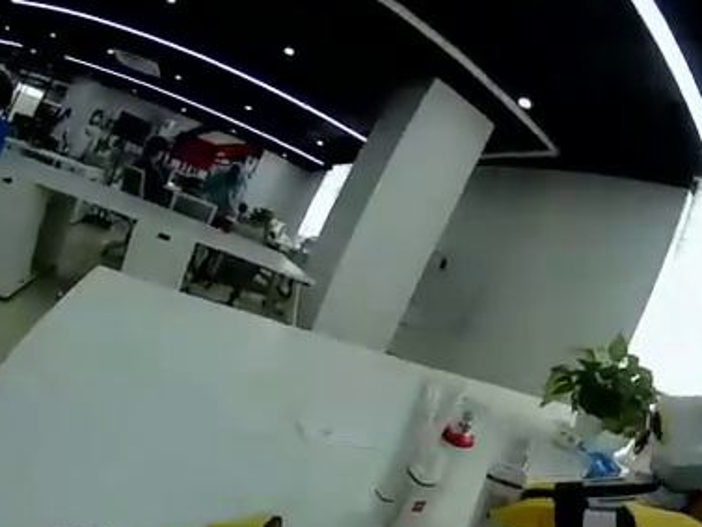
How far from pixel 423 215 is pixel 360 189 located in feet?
1.71

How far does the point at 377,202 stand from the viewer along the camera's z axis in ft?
9.20

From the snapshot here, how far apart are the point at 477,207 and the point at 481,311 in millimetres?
1127

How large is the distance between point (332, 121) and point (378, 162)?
2203mm

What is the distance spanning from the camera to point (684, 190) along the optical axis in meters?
2.06

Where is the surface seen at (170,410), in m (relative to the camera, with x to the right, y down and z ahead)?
(-0.238, 0.169, 0.439)

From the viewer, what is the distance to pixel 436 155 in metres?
2.88

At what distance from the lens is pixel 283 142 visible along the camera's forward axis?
18.807ft

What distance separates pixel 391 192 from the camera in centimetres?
283.1

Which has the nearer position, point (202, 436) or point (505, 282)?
point (202, 436)

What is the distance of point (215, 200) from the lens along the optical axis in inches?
149.24

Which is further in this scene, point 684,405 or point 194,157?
point 194,157

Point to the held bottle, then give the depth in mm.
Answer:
[490, 501], 225 mm

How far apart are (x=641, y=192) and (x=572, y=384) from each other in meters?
2.24

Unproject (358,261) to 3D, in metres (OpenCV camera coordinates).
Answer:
(0.053, -0.013, 2.852)

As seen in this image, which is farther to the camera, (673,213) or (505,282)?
(505,282)

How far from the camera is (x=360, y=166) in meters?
3.14

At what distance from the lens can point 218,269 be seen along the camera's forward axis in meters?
3.28

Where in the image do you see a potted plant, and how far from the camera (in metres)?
(613, 386), 0.854 metres
